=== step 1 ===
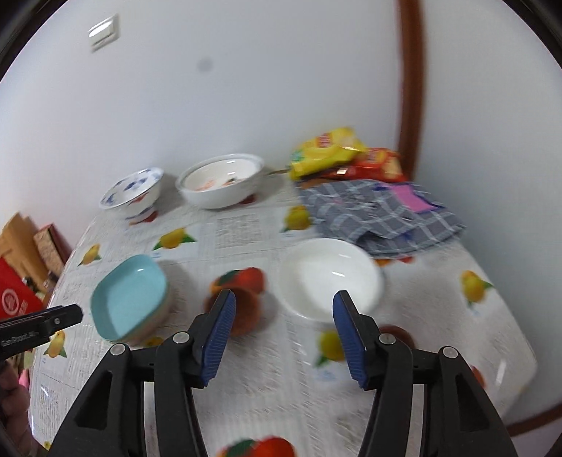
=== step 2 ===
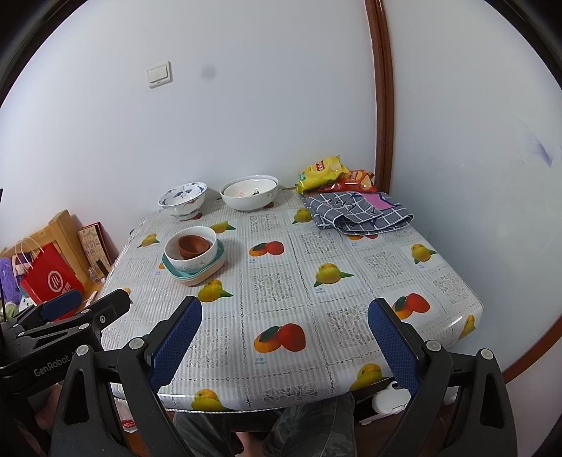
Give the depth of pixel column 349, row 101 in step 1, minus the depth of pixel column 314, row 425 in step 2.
21.1 cm
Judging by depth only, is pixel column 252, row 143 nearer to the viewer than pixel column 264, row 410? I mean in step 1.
nope
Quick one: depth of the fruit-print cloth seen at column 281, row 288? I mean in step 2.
~41.2 cm
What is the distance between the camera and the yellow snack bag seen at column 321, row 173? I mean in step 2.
~68.2 cm
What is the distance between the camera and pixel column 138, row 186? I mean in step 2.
~69.9 cm
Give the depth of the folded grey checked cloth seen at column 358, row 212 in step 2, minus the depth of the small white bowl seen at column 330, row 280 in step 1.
29.2 cm
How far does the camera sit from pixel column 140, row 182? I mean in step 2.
~69.2 cm
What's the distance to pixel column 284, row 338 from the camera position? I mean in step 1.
~24.4 cm
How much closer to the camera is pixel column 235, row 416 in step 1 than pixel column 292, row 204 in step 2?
52.2 cm
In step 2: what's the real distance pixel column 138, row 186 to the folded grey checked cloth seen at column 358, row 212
~80.5 cm
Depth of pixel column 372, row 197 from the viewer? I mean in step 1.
~39.3 cm
